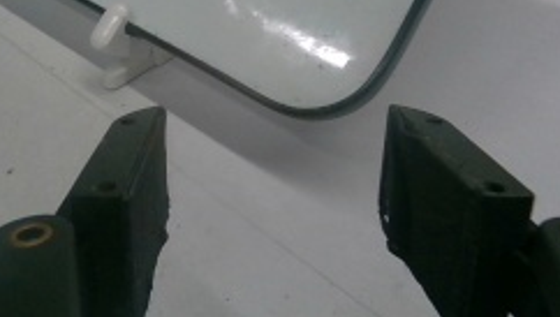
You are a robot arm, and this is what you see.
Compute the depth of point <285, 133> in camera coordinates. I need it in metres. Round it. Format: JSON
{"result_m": 0.22}
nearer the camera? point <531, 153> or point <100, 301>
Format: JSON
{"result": "point <100, 301>"}
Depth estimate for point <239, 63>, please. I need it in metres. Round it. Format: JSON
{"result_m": 0.19}
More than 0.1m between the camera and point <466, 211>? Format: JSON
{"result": false}
